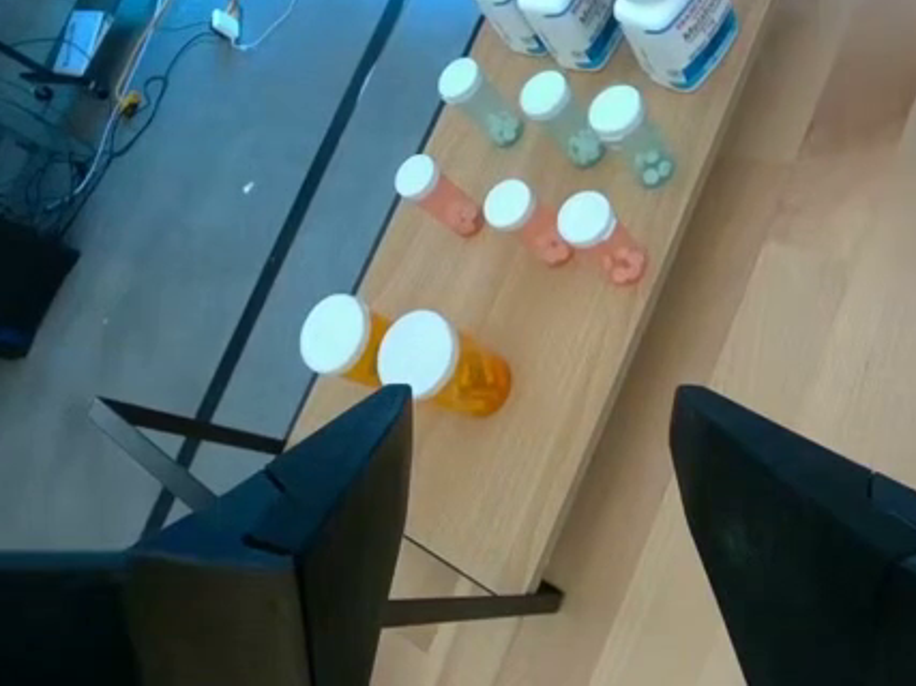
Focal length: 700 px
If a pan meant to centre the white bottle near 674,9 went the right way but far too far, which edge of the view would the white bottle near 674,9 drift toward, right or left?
Left.
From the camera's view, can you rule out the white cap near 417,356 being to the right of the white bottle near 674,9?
Yes.
